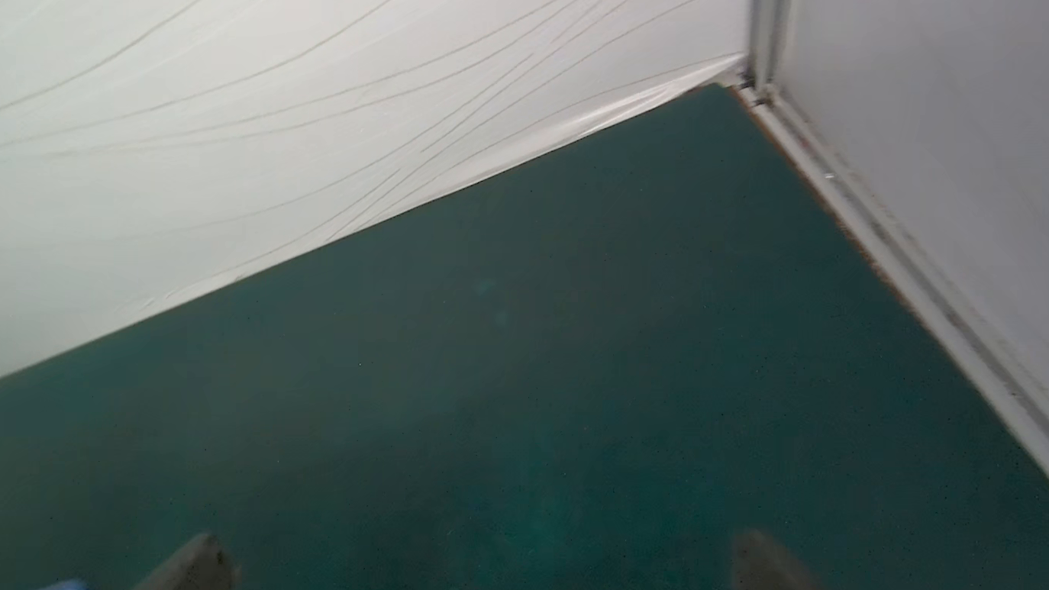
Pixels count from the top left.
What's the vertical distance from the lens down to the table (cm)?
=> It's 41.2 centimeters up.
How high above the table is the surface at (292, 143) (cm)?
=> It's 12.0 centimeters up.
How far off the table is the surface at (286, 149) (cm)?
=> Its height is 11.7 centimeters.
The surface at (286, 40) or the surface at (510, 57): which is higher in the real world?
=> The surface at (286, 40) is higher.
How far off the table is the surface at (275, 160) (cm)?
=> Its height is 11.1 centimeters.
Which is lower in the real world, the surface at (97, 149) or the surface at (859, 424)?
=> The surface at (859, 424) is lower.
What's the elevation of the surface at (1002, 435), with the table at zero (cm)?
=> Its height is 0.0 centimeters.
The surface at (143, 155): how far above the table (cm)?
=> Its height is 17.5 centimeters.
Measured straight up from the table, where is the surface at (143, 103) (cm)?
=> Its height is 21.8 centimeters.
